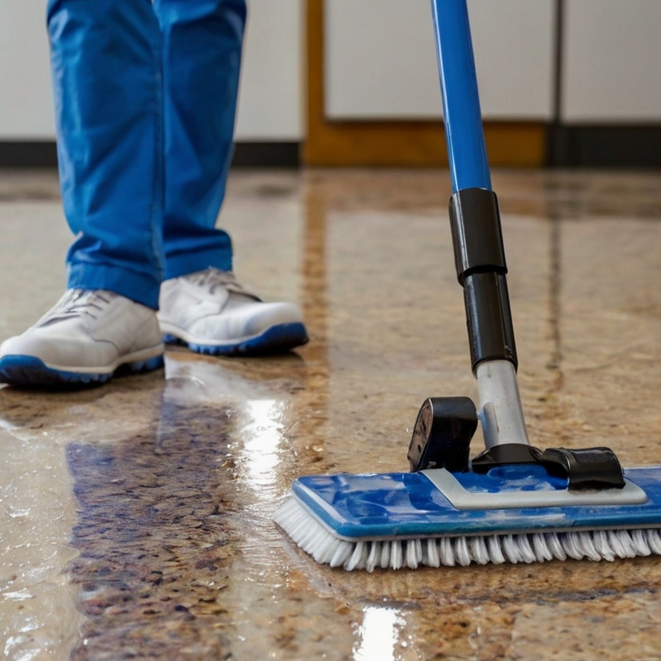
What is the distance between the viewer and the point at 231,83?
143 cm

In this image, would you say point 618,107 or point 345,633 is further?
point 618,107

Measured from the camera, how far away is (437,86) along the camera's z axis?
4.25 metres

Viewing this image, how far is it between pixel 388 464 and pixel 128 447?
0.22 m

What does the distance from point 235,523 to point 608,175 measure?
336 cm

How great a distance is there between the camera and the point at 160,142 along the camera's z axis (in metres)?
1.26

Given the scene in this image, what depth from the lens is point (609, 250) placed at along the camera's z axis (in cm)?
216

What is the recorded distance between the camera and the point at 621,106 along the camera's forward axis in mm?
4197

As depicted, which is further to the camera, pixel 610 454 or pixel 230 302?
pixel 230 302

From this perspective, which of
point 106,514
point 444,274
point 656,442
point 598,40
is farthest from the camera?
point 598,40

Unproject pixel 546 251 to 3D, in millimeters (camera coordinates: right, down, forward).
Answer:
(396, -145, 2150)

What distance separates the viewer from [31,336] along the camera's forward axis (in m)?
1.14

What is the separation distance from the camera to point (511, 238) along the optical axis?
235 centimetres

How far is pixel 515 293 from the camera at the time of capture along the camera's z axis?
5.68 ft

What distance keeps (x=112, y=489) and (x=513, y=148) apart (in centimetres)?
364

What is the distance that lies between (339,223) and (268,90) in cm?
172

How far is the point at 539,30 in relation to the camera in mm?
4166

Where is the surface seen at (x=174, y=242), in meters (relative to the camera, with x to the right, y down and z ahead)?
(-0.19, -0.11, 1.43)

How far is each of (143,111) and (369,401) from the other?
1.33 feet

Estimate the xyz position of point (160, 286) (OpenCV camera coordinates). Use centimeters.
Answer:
(-19, -5, 130)

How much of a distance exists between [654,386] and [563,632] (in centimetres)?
59

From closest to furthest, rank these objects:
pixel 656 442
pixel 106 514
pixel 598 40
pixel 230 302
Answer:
pixel 106 514
pixel 656 442
pixel 230 302
pixel 598 40

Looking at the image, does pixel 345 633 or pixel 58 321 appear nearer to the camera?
pixel 345 633
